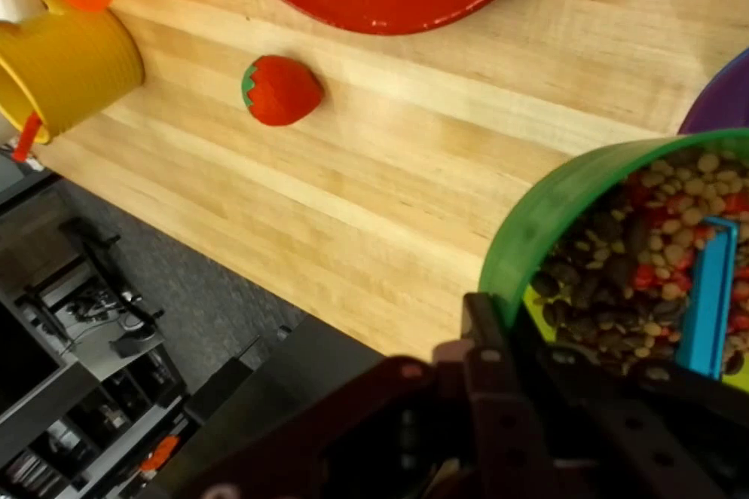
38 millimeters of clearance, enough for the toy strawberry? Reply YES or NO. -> NO
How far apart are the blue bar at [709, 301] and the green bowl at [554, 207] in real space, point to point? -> Somewhere around 62 millimeters.
